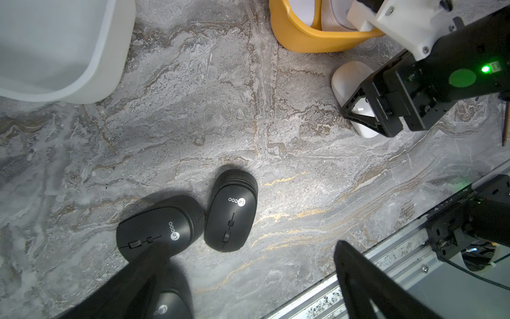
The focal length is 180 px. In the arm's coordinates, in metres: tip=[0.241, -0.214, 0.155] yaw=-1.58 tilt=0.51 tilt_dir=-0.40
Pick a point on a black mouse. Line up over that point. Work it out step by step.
Black mouse: at (232, 208)
Going straight down, the gripper lands at: (231, 199)
Offset right in the picture ≈ 0.001 m
Offset up in the picture ≈ -0.011 m
Picture right, in the arm's axes = (cos(yaw), sin(yaw)) = (cos(-1.58), sin(-1.58)) = (-0.009, -1.000)
Picture up, in the arm's axes = (-sin(yaw), cos(yaw)) = (1.000, -0.009)
Move = offset right · picture right + offset up · picture up = 0.001 · (-0.009, -1.000) + (-0.011) · (1.000, -0.009) = (-0.011, -0.001) m
Goal = tip + move = (0.241, -0.214) + (-0.011, -0.001) = (0.230, -0.215) m
Length of the move = √((-0.011)² + (-0.001)²) = 0.011 m
Lined up before moving (within 0.02 m)? 0.011 < 0.02, so yes
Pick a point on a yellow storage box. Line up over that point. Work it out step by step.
Yellow storage box: at (300, 38)
Going straight down, the gripper lands at: (231, 199)
Offset right in the picture ≈ 0.077 m
Offset up in the picture ≈ 0.174 m
Picture right, in the arm's axes = (cos(yaw), sin(yaw)) = (cos(-1.58), sin(-1.58)) = (-0.009, -1.000)
Picture up, in the arm's axes = (-sin(yaw), cos(yaw)) = (1.000, -0.009)
Move = offset right · picture right + offset up · picture up = 0.077 · (-0.009, -1.000) + 0.174 · (1.000, -0.009) = (0.173, -0.079) m
Goal = tip + move = (0.241, -0.214) + (0.173, -0.079) = (0.414, -0.293) m
Length of the move = √(0.173² + (-0.079)²) = 0.190 m
Lined up before moving (within 0.02 m)? 0.190 ≥ 0.02, so no
